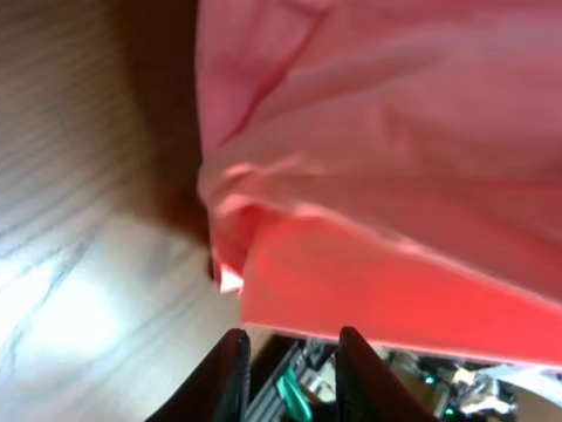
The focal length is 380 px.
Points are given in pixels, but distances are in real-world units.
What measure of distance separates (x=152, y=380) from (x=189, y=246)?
0.090m

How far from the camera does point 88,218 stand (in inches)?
7.30

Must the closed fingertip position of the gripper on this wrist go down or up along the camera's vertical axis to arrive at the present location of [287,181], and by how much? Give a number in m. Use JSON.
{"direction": "up", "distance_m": 0.047}

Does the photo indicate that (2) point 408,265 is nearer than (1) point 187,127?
Yes

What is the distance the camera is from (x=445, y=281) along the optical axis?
0.489ft

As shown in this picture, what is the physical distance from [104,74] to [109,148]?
1.34 inches

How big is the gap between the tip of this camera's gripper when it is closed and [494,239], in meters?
0.089

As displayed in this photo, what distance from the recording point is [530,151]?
5.50 inches

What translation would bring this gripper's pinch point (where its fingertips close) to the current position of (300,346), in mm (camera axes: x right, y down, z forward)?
(18, 95, 266)

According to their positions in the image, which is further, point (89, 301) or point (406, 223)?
point (89, 301)

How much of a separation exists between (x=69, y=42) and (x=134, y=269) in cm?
11.7

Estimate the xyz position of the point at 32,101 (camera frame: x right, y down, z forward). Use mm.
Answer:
(-102, -45, 155)

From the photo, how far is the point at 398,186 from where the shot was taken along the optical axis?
152mm

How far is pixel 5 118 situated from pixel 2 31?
3.2 centimetres

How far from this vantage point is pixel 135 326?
0.732ft

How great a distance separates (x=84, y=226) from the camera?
0.608 feet

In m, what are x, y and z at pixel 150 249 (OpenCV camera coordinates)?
(-0.075, 0.022, 0.219)

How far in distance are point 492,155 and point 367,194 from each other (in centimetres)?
4.9

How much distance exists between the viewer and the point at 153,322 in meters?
0.234

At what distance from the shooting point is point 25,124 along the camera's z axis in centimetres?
15.5

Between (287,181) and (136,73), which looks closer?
(287,181)

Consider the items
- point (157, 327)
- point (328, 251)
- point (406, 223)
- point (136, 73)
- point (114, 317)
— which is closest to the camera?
point (406, 223)

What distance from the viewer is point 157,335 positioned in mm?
239

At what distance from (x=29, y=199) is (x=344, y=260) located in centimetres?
13.8

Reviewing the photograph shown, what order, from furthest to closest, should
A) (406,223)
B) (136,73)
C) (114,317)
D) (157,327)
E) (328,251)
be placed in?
(157,327)
(114,317)
(136,73)
(328,251)
(406,223)

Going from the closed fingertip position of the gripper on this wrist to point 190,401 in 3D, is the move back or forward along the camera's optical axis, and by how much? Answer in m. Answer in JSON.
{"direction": "back", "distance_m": 0.035}

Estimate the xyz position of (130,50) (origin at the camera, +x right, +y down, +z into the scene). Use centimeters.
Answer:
(-7.2, -7.7, 18.2)
